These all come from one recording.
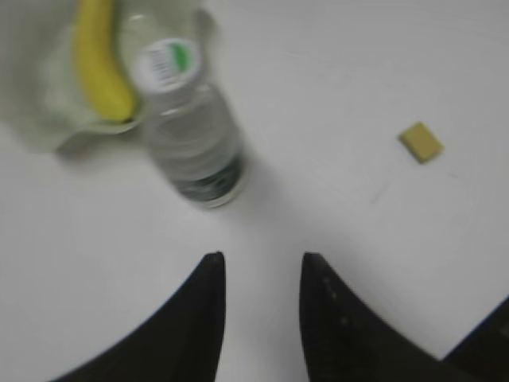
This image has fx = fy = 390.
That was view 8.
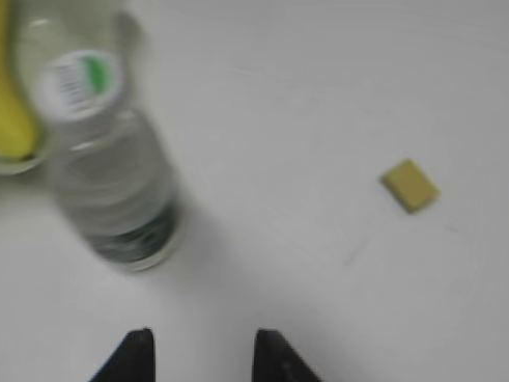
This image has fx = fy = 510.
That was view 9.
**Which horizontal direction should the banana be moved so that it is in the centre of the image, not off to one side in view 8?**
Right.

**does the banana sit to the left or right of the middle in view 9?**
Left.

